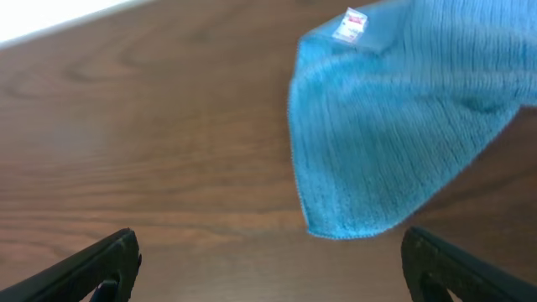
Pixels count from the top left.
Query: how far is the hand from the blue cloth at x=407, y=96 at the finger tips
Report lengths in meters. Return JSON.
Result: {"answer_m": 0.197}
